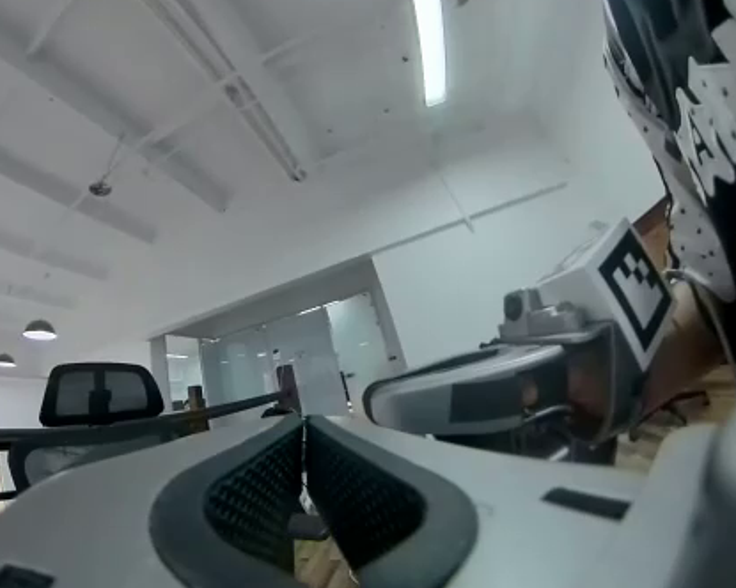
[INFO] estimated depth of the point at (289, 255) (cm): 289
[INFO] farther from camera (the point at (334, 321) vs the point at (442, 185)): point at (334, 321)
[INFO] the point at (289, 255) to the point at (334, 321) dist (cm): 216
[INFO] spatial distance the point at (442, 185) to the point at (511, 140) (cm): 103
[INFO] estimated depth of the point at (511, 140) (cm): 274
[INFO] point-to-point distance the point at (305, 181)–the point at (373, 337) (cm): 278
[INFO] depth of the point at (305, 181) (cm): 304
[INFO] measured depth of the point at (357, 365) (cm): 461
